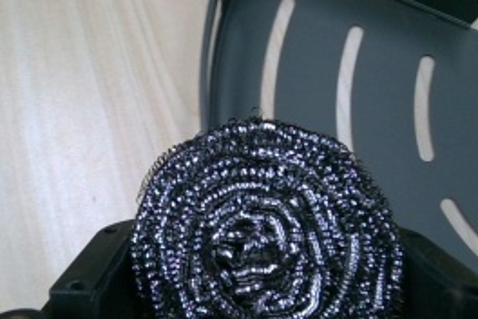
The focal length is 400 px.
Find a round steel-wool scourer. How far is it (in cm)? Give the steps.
Pixel: (267, 247)
Opposite edges: (143, 302), (386, 205)
Apparent size = √((386 − 143)² + (302 − 205)²) = 262 px
Actual size ≈ 4.5 cm
Depth = focal length × actual size / apparent size = 400 × 4.5 / 262 = 6.9 cm
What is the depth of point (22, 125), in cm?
22.1
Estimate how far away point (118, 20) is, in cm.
22.2
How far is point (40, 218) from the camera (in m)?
0.215
